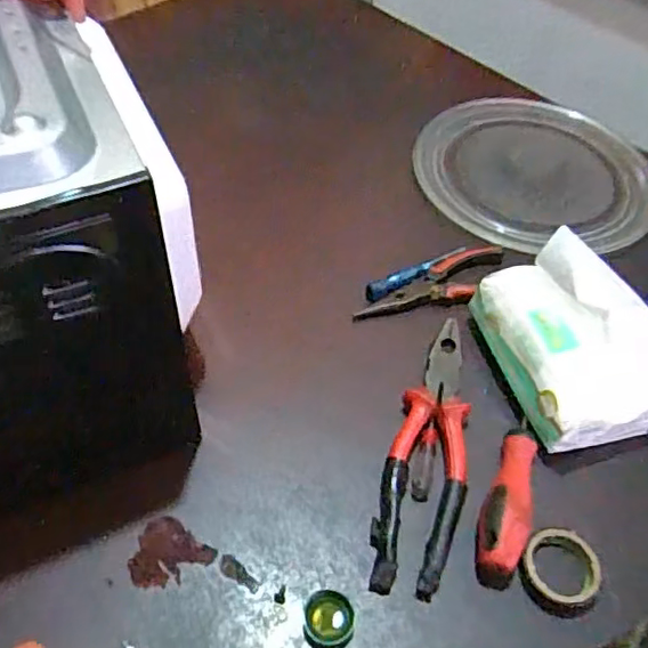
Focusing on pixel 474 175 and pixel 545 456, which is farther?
pixel 474 175

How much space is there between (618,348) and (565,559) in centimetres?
15.3

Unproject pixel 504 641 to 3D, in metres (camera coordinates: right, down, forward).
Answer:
(0.112, 0.197, 0.407)

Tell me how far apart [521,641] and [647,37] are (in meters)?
1.144

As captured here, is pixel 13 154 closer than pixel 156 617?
Yes

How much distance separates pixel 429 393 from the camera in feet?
1.606

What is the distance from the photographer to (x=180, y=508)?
0.447 m

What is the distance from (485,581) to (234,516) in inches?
6.78

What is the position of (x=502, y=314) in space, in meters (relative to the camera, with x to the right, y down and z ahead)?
(0.139, -0.008, 0.513)

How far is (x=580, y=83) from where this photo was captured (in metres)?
1.288

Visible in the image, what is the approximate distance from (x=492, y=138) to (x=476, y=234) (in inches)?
6.43

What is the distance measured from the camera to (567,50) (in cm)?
127.1

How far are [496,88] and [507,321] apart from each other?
1.371ft

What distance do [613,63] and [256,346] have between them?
1053 millimetres

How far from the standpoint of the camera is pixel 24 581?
41.0cm

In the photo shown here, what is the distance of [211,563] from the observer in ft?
1.400

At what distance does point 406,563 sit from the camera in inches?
17.09

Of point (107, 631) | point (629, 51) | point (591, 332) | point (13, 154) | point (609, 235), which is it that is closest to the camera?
point (13, 154)

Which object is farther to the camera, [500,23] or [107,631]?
[500,23]

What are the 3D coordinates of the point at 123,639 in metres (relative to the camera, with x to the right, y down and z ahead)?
(-0.120, 0.189, 0.391)

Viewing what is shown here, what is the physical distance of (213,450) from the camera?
481 millimetres

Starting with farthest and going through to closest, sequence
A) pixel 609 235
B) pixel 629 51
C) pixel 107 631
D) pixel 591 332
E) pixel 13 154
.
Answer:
pixel 629 51, pixel 609 235, pixel 591 332, pixel 107 631, pixel 13 154

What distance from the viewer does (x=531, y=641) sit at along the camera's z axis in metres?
0.407
